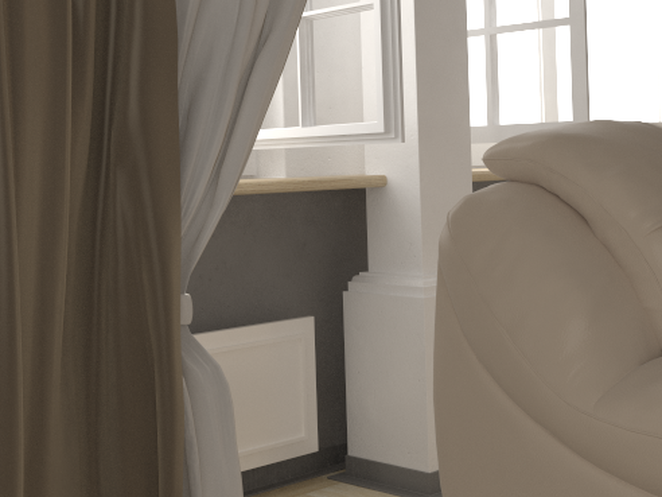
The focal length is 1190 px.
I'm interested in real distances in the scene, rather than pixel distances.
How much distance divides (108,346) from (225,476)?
13.2 inches

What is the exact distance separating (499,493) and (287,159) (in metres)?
1.52

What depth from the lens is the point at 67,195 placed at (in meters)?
1.91

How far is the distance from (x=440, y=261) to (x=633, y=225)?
35cm

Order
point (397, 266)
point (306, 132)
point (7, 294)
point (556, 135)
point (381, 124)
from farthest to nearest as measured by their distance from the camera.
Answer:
point (397, 266) > point (306, 132) > point (381, 124) > point (556, 135) > point (7, 294)

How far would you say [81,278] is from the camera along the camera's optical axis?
80.3 inches

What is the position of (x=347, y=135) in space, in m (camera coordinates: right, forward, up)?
(0.04, 2.81, 0.27)

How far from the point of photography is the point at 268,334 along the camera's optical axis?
9.98ft

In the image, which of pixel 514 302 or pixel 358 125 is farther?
pixel 358 125

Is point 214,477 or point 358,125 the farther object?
point 358,125

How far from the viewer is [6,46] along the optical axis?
5.92 ft

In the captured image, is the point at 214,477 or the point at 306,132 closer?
the point at 214,477

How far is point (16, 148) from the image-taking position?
182 centimetres

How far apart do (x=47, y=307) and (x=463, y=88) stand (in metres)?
1.54

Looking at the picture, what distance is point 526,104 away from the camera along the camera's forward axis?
13.6 feet

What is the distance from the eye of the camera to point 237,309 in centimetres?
311

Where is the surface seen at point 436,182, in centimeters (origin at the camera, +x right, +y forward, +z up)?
(27, 306, 17)

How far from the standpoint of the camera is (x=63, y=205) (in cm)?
190

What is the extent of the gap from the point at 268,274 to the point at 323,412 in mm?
432

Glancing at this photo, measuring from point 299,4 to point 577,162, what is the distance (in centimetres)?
69

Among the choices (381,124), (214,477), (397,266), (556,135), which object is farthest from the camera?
(397,266)

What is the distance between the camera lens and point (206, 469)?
2184 mm

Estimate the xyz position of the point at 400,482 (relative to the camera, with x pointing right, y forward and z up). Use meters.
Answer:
(0.18, 3.08, -0.59)
